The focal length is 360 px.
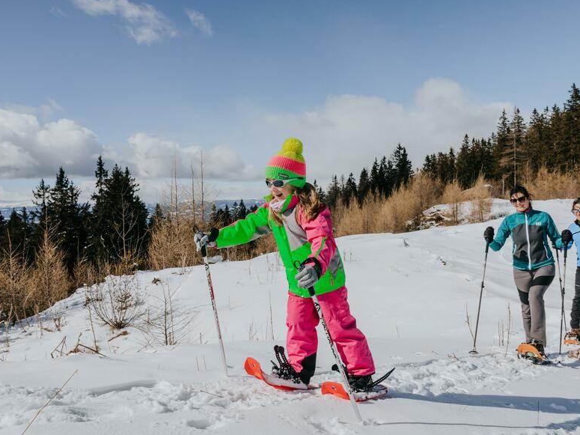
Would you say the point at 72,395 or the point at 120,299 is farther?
the point at 120,299

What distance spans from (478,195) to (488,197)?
0.59m

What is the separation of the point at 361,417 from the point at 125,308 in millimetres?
6559

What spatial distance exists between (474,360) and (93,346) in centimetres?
613

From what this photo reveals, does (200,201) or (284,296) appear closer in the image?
(284,296)

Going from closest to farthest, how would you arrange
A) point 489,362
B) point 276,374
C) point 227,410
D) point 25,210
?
point 227,410
point 276,374
point 489,362
point 25,210

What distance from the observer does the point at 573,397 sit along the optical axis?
2.82m

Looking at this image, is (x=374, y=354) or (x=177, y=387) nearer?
(x=177, y=387)

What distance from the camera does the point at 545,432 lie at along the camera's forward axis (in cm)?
215

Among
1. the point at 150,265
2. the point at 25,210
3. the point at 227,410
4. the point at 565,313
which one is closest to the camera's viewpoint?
the point at 227,410

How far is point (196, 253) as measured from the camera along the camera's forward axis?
11910 millimetres

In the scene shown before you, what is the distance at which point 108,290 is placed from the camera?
781cm

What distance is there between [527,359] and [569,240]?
1487mm

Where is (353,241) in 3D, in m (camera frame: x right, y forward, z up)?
(2.23, 12.56, -0.83)

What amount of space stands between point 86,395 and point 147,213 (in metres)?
38.5

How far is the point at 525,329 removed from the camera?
4.20 meters

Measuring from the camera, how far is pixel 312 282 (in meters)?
2.17

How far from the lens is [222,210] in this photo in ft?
75.3

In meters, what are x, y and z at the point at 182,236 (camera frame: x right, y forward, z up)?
(-3.70, 12.98, -0.67)

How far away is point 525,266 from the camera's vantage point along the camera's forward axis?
4.19 m

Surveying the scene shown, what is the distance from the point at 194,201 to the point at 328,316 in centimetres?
1550

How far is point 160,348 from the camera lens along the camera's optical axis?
13.1ft

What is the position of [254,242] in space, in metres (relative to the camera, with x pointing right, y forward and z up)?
(-2.08, 21.63, -1.45)
